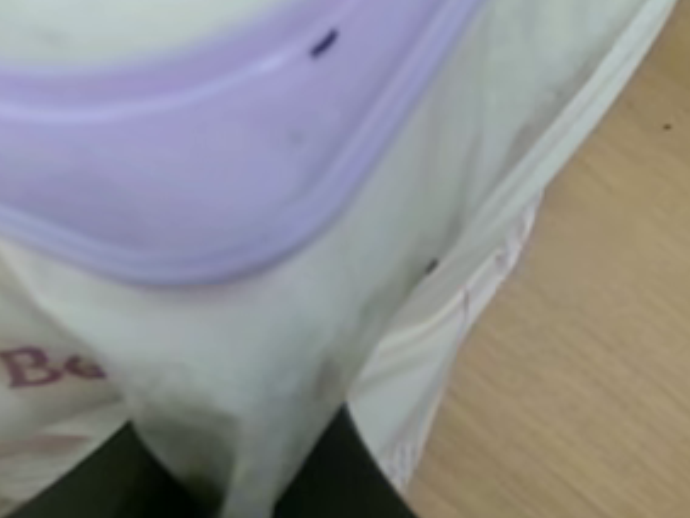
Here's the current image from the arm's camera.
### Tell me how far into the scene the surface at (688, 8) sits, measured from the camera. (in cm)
19.7 centimetres

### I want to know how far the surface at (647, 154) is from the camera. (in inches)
7.1 inches

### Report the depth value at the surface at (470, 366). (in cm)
15.7 centimetres

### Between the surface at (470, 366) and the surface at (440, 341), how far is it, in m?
0.006 metres

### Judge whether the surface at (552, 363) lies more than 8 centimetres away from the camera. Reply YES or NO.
YES

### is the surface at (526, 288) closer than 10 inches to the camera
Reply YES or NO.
YES

